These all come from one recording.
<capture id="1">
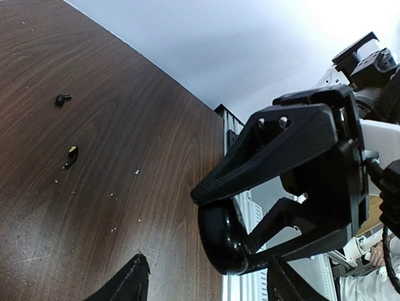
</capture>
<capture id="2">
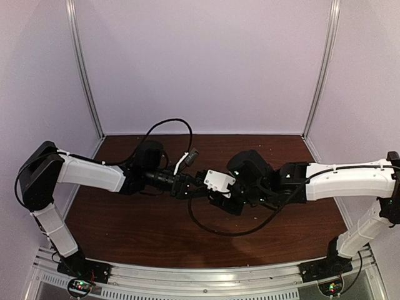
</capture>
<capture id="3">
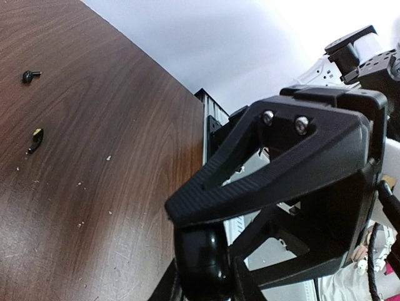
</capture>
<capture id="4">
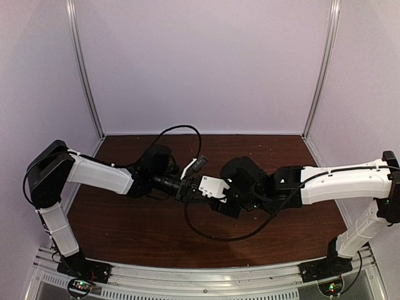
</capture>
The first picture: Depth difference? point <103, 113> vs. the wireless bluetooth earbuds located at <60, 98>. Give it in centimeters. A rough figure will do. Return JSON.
{"result_cm": 6}

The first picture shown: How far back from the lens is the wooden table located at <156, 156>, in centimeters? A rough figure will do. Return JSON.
{"result_cm": 36}

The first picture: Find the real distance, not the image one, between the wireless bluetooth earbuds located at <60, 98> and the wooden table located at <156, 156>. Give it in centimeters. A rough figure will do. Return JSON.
{"result_cm": 19}

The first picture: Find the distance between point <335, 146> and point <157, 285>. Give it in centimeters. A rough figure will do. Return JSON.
{"result_cm": 24}

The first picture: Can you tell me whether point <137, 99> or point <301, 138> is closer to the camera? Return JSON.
{"result": "point <301, 138>"}

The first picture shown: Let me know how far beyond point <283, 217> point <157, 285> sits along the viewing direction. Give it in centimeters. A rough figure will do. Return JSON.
{"result_cm": 7}

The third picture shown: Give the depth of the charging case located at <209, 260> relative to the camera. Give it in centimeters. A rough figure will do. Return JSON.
{"result_cm": 7}

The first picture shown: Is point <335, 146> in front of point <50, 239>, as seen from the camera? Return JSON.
{"result": true}

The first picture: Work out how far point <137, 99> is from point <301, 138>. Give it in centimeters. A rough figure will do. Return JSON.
{"result_cm": 38}

